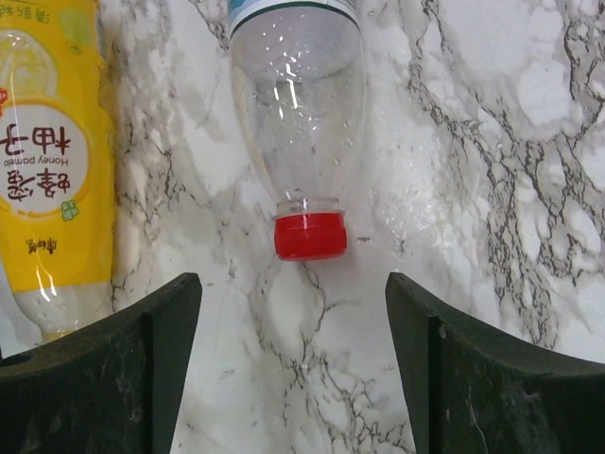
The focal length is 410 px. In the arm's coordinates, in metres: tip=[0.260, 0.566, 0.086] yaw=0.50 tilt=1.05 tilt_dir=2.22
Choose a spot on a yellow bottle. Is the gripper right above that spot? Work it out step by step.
Yellow bottle: at (40, 120)
Spot straight below the gripper: (328, 283)
Gap right in the image ≈ -0.131 m
Gap up in the image ≈ 0.079 m
Image right, in the arm's axes = (cos(yaw), sin(yaw)) = (cos(0.50), sin(0.50)) = (0.878, 0.479)
Image up, in the arm's axes = (-sin(yaw), cos(yaw)) = (-0.479, 0.878)
Move = gap right × image right + gap up × image up = -0.131 × (0.878, 0.479) + 0.079 × (-0.479, 0.878) = (-0.153, 0.007) m
Goal = tip + move = (0.260, 0.566) + (-0.153, 0.007) = (0.107, 0.573) m
Distance to move = √((-0.153)² + 0.007²) = 0.153 m
Lined up (within 0.02 m)? 0.153 ≥ 0.02, so no
